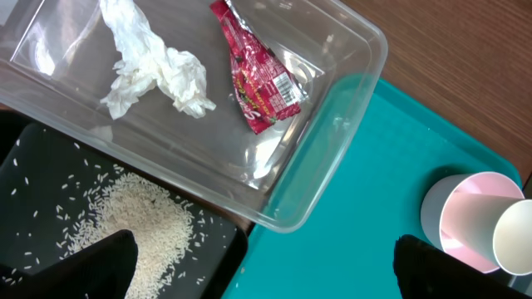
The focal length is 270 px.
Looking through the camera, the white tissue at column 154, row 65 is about 23.8 cm away.
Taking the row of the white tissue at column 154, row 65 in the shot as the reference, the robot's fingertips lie below it.
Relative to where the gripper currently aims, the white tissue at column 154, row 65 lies 9.9 cm to the left and 3.5 cm up.
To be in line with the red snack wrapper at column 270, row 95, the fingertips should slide 0.5 cm to the right.
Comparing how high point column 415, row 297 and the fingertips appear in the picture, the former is lower.
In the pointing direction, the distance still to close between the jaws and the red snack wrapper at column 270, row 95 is 20.9 cm.
